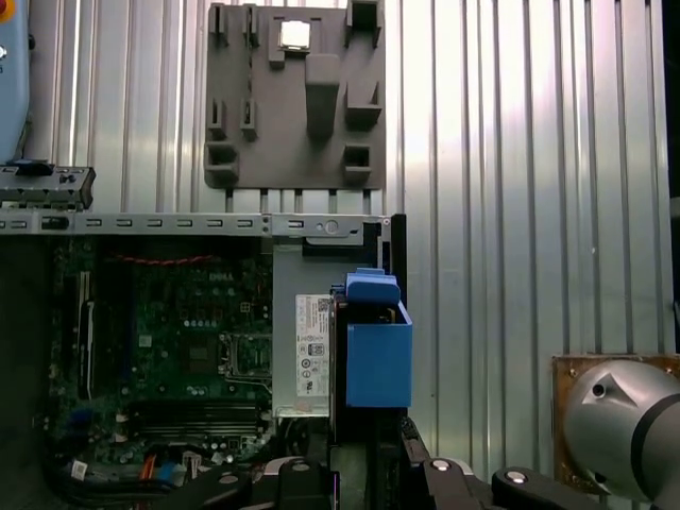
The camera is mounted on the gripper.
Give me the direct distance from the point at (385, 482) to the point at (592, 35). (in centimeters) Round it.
61 cm
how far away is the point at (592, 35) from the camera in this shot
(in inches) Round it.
21 in
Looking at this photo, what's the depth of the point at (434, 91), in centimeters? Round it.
50 cm
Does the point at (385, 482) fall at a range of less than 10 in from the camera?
yes
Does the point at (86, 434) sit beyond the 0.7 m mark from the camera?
no
